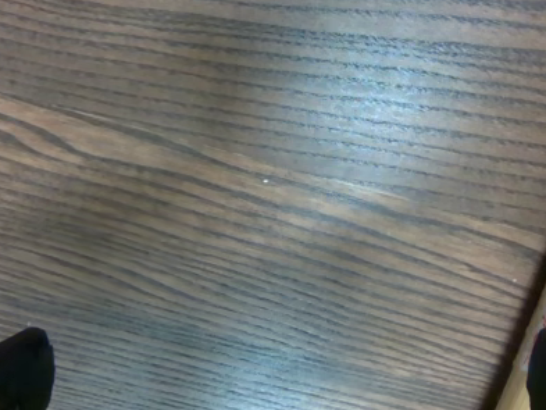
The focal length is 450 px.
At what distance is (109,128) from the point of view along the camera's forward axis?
173mm

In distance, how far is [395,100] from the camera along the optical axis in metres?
0.173

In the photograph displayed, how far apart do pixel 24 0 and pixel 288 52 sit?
0.099 metres

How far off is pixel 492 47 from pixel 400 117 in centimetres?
4.4

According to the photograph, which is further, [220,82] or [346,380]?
[346,380]

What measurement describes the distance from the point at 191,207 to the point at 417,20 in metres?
0.113

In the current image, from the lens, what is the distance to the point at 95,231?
179 mm

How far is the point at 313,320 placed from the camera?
0.187 metres

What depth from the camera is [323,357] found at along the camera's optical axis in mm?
189

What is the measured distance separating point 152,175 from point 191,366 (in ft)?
0.263

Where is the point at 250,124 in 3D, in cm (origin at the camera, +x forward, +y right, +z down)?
(17.4, -0.8, -3.1)

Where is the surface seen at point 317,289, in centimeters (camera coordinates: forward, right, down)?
(18.5, 1.8, 3.4)

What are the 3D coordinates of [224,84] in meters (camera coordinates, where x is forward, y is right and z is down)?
(0.171, -0.018, -0.046)

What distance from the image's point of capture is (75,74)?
17.0 cm

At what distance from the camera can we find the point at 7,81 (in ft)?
0.557

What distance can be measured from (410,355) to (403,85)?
11.1 centimetres

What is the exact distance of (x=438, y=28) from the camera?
169mm

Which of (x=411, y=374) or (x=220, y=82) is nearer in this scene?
(x=220, y=82)

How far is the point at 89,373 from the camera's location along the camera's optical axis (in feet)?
0.621

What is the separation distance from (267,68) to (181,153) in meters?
0.046
